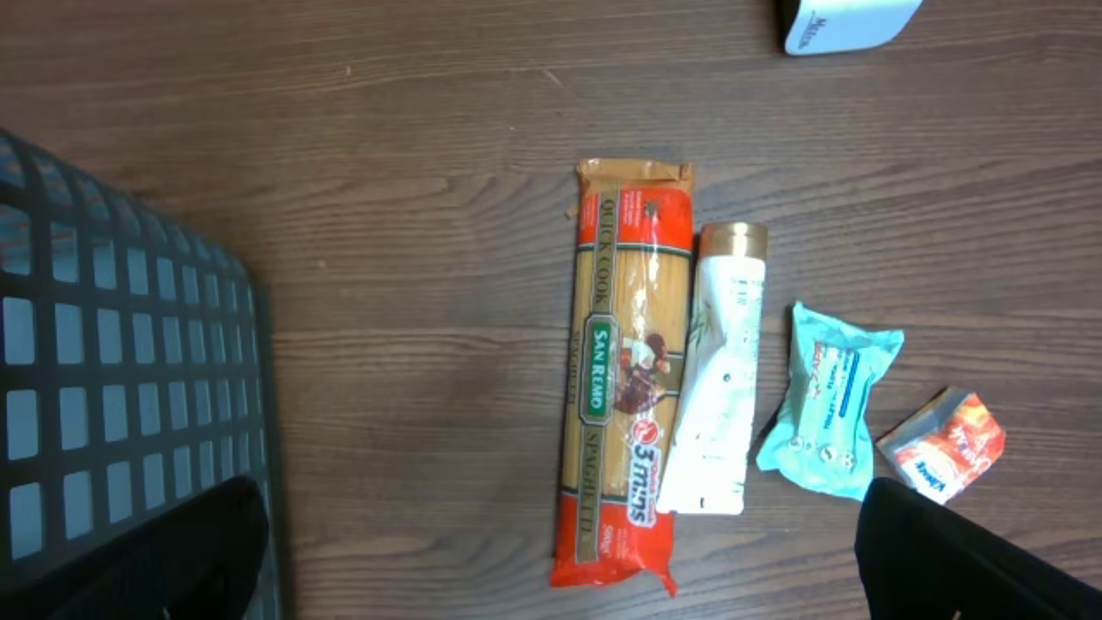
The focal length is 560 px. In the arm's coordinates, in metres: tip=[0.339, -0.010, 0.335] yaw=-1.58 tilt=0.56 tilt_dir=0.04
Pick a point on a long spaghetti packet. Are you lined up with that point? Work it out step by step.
Long spaghetti packet: at (629, 326)
Where the gripper would land: (563, 402)
Error right in the image ≈ 0.047 m
Error up in the image ≈ 0.056 m
Image right, in the arm's axes = (cos(yaw), sin(yaw)) = (cos(-1.58), sin(-1.58)) = (-0.009, -1.000)
Image up, in the arm's axes = (-sin(yaw), cos(yaw)) = (1.000, -0.009)
Move = error right * image right + error up * image up = 0.047 * (-0.009, -1.000) + 0.056 * (1.000, -0.009) = (0.056, -0.048) m
Target = tip + move = (0.339, -0.010) + (0.056, -0.048) = (0.395, -0.058) m
Length of the move = sqrt(0.056^2 + (-0.048)^2) = 0.074 m
Lined up (within 0.02 m)? 0.074 >= 0.02, so no
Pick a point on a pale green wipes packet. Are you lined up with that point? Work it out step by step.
Pale green wipes packet: at (817, 446)
Where the gripper would land: (563, 402)
Error right in the image ≈ 0.181 m
Error up in the image ≈ -0.028 m
Image right, in the arm's axes = (cos(yaw), sin(yaw)) = (cos(-1.58), sin(-1.58)) = (-0.009, -1.000)
Image up, in the arm's axes = (-sin(yaw), cos(yaw)) = (1.000, -0.009)
Move = error right * image right + error up * image up = 0.181 * (-0.009, -1.000) + (-0.028) * (1.000, -0.009) = (-0.030, -0.181) m
Target = tip + move = (0.339, -0.010) + (-0.030, -0.181) = (0.309, -0.191) m
Length of the move = sqrt((-0.030)^2 + (-0.181)^2) = 0.183 m
Lined up (within 0.02 m)? 0.183 >= 0.02, so no
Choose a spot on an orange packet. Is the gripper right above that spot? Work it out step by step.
Orange packet: at (947, 441)
Where the gripper would land: (563, 402)
Error right in the image ≈ 0.269 m
Error up in the image ≈ -0.023 m
Image right, in the arm's axes = (cos(yaw), sin(yaw)) = (cos(-1.58), sin(-1.58)) = (-0.009, -1.000)
Image up, in the arm's axes = (-sin(yaw), cos(yaw)) = (1.000, -0.009)
Move = error right * image right + error up * image up = 0.269 * (-0.009, -1.000) + (-0.023) * (1.000, -0.009) = (-0.025, -0.269) m
Target = tip + move = (0.339, -0.010) + (-0.025, -0.269) = (0.314, -0.279) m
Length of the move = sqrt((-0.025)^2 + (-0.269)^2) = 0.270 m
Lined up (within 0.02 m)? 0.270 >= 0.02, so no
